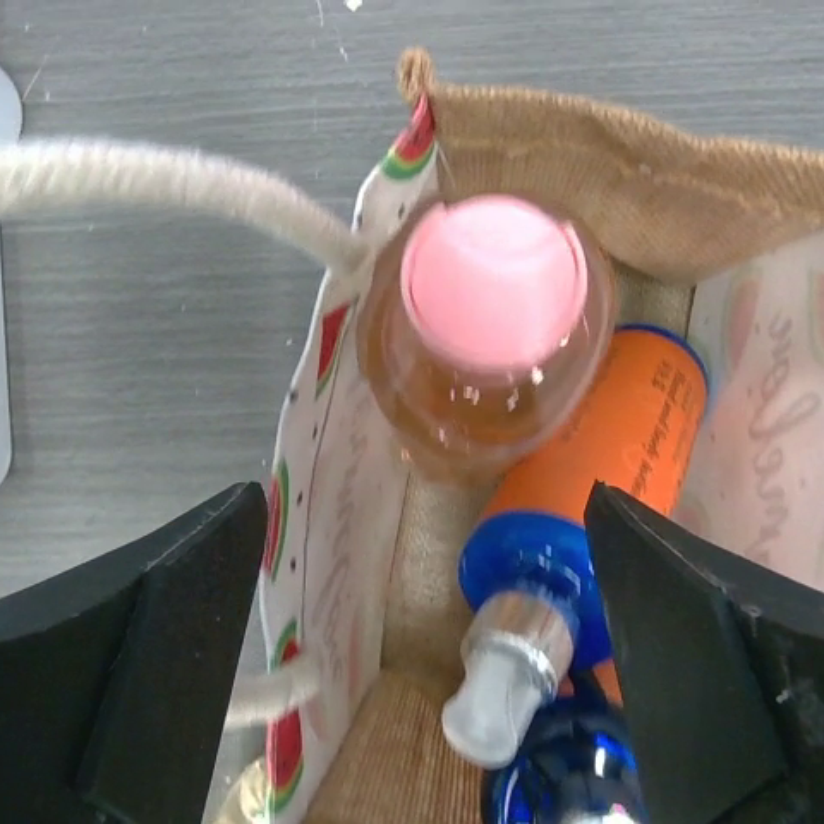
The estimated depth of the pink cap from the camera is 108 mm.
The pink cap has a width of 31 mm.
